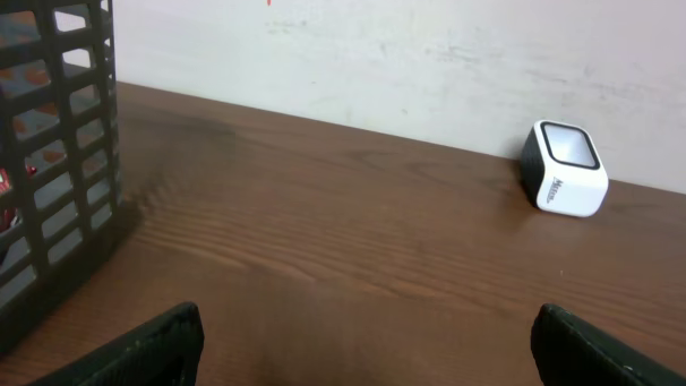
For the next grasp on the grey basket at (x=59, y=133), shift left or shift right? Left
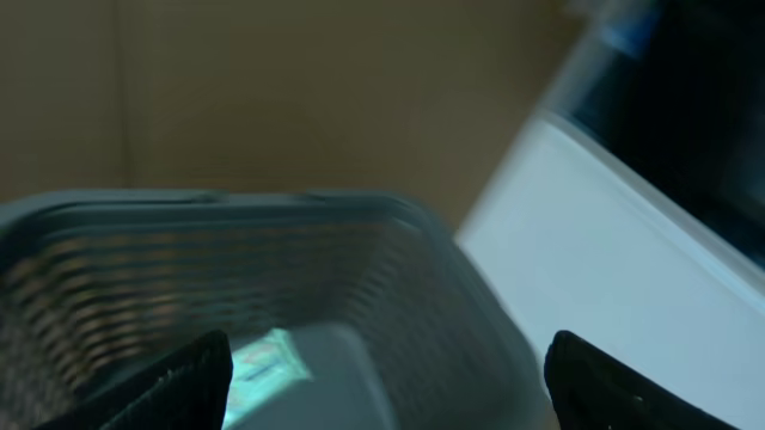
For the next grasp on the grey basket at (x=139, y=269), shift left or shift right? Left
